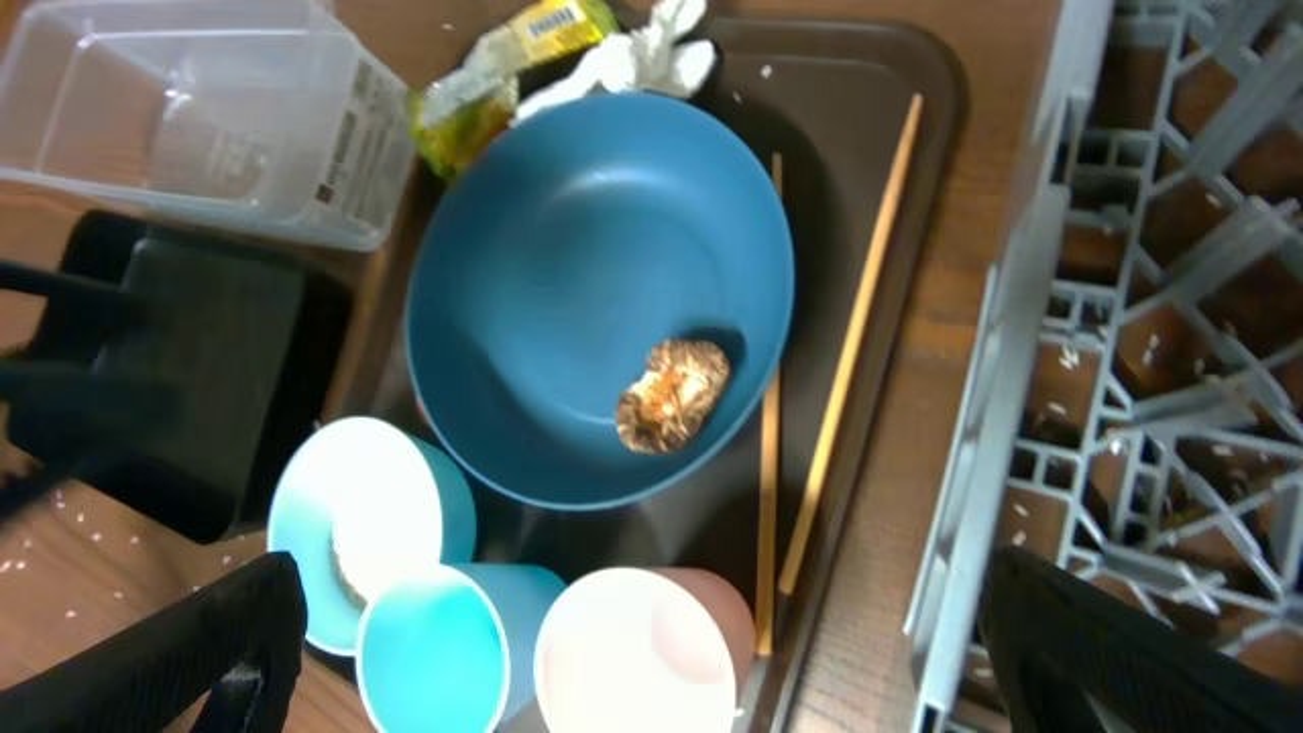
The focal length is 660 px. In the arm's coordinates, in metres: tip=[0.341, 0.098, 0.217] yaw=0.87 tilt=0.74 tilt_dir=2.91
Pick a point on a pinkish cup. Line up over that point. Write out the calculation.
Pinkish cup: pixel (644, 650)
Going straight down, the gripper lands at: (833, 540)
Error right in the image ≈ -0.059 m
Error up in the image ≈ -0.037 m
Image right, in the arm's axes = (cos(yaw), sin(yaw)) = (cos(0.87), sin(0.87)) = (0.645, 0.764)
Image up, in the arm's axes = (-sin(yaw), cos(yaw)) = (-0.764, 0.645)
Move = error right × image right + error up × image up = -0.059 × (0.645, 0.764) + (-0.037) × (-0.764, 0.645) = (-0.010, -0.069) m
Goal = tip + move = (0.341, 0.098) + (-0.010, -0.069) = (0.331, 0.029) m
Distance to move = √((-0.010)² + (-0.069)²) = 0.070 m
Lined up to begin with (within 0.02 m)? 0.070 ≥ 0.02, so no
